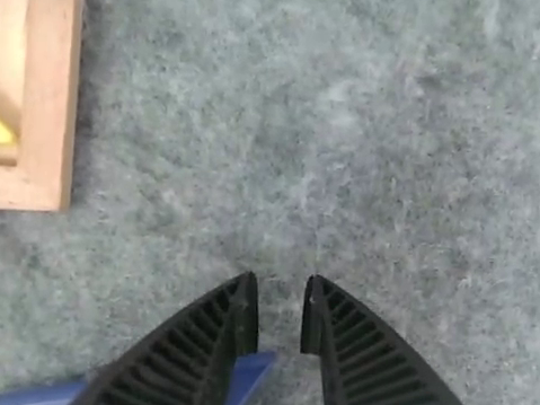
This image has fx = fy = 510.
Please tell me the depth of the surface at (x=475, y=315) as seen from the camera.
Options: 1.524 metres | 0.323 metres | 0.702 metres | 0.149 metres
0.149 metres

Please tell me the depth of the surface at (x=462, y=147) as seen from the camera.
Options: 0.150 metres | 0.098 metres
0.150 metres

Please tell me the depth of the surface at (x=109, y=160) as seen from the camera.
Options: 0.197 metres | 0.443 metres | 0.296 metres | 0.132 metres
0.132 metres

Please tell me the depth of the surface at (x=312, y=146) as seen from the camera.
Options: 0.142 metres | 0.222 metres
0.142 metres

Please tell me the depth of the surface at (x=396, y=373) as seen from the camera.
Options: 0.096 metres | 0.173 metres
0.096 metres

Please tell me the depth of the surface at (x=525, y=266) as seen from the camera.
Options: 0.152 metres | 0.284 metres
0.152 metres

What's the depth to the surface at (x=284, y=132)?
Options: 0.140 metres | 0.088 metres
0.140 metres

Estimate the real-world distance between the surface at (x=396, y=373) and the surface at (x=475, y=315).
Options: 0.022 metres | 0.038 metres | 0.013 metres | 0.065 metres
0.065 metres

